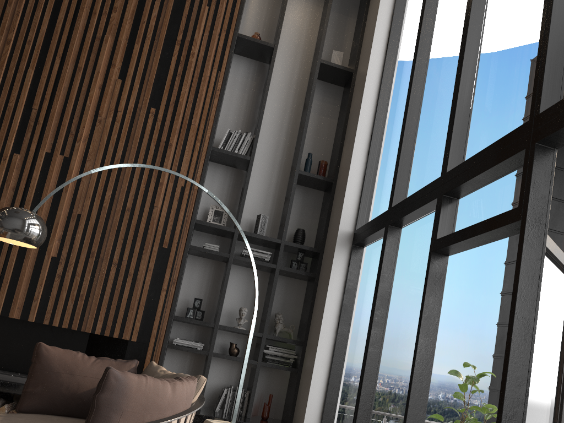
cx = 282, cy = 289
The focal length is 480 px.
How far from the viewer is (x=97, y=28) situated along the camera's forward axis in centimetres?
487

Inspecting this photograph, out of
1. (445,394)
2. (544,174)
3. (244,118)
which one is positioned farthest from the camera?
(445,394)

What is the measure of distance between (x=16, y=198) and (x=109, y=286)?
1.18 m

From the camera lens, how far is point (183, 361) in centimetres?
517

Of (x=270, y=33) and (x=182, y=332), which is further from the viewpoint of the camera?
(x=270, y=33)

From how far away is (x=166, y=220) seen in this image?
15.8 feet

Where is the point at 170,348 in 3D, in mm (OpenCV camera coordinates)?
(-1193, 631, 5158)

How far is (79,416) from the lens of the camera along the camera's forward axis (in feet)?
11.5

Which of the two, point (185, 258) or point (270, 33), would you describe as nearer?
point (185, 258)

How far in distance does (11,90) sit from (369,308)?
3993 mm

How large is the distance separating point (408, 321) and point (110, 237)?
2.91m

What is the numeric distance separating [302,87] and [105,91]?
7.47 feet

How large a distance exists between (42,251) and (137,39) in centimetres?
235

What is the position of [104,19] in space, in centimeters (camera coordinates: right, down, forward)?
(-179, -274, 488)

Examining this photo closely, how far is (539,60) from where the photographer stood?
2.47 metres

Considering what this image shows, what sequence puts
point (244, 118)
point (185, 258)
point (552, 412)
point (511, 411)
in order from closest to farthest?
point (552, 412) → point (511, 411) → point (185, 258) → point (244, 118)

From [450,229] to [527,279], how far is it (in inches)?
38.4

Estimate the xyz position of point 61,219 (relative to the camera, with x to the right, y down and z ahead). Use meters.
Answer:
(-2.10, -0.67, 4.60)

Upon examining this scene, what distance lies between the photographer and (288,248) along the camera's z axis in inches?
210

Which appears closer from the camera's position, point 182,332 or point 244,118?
point 182,332

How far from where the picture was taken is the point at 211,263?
17.5 feet

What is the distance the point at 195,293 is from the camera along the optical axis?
17.3 ft

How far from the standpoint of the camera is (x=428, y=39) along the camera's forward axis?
4.29m
